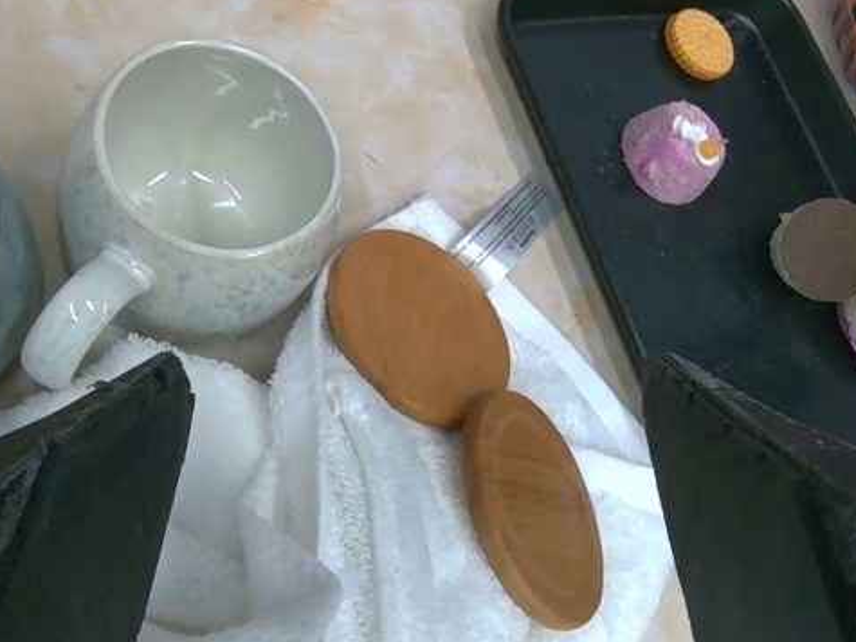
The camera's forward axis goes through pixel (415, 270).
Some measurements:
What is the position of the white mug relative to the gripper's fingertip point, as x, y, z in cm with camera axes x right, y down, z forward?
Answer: -8.5, -5.9, 16.3
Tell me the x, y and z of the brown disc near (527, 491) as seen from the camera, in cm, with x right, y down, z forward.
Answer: 4.2, 8.2, 28.8
